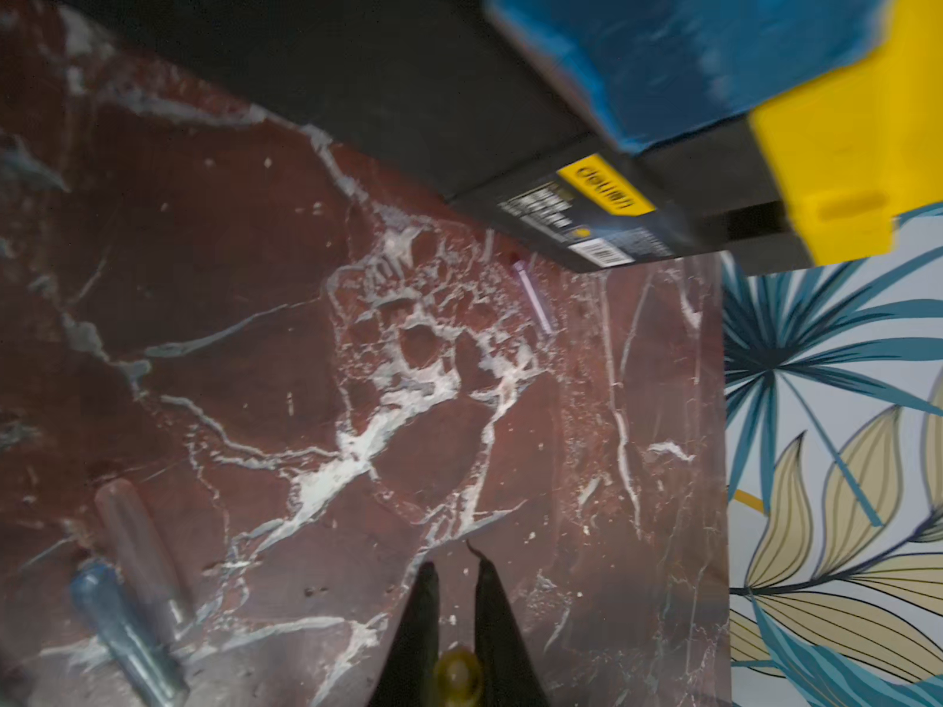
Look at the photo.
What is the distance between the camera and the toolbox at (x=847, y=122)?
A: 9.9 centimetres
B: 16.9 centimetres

A

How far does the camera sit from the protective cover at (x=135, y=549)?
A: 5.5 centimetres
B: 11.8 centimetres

B

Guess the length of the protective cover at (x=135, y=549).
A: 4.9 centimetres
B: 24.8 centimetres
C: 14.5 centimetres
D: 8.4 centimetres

A

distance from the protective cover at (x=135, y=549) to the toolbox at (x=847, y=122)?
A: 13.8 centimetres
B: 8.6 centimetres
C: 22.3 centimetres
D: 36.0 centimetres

C

